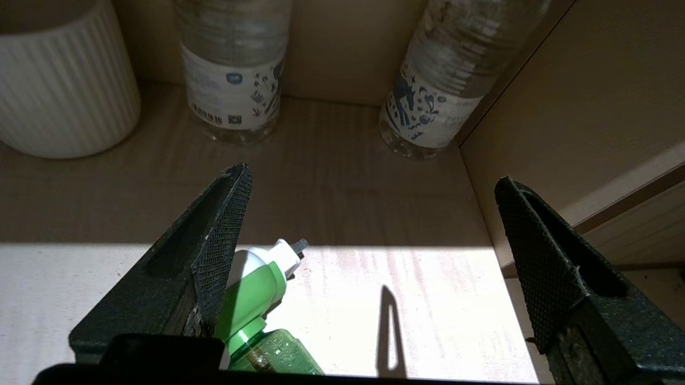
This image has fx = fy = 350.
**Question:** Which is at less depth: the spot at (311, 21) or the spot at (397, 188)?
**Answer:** the spot at (311, 21)

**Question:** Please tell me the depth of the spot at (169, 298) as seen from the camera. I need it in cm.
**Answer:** ~6.5 cm

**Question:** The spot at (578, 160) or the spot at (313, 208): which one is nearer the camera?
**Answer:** the spot at (578, 160)

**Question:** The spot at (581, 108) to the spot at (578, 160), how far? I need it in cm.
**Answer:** ~3.3 cm

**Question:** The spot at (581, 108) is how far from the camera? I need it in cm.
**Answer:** ~21.5 cm

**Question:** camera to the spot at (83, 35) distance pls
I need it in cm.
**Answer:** ~20.3 cm

